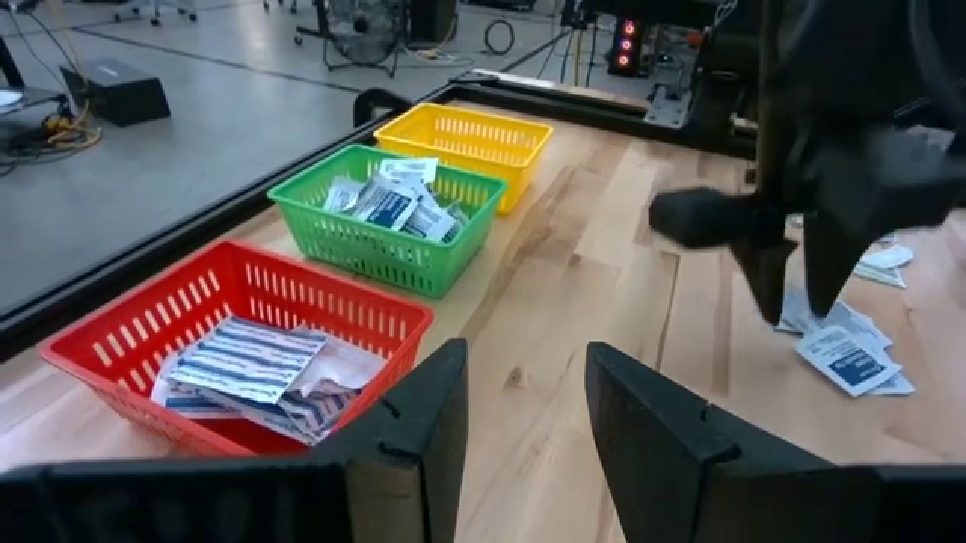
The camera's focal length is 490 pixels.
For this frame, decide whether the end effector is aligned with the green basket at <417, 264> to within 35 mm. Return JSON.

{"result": false}

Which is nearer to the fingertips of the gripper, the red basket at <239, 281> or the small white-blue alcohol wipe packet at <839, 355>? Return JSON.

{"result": "red basket"}

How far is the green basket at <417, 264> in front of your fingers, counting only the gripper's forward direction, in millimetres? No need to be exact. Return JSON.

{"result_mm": 226}

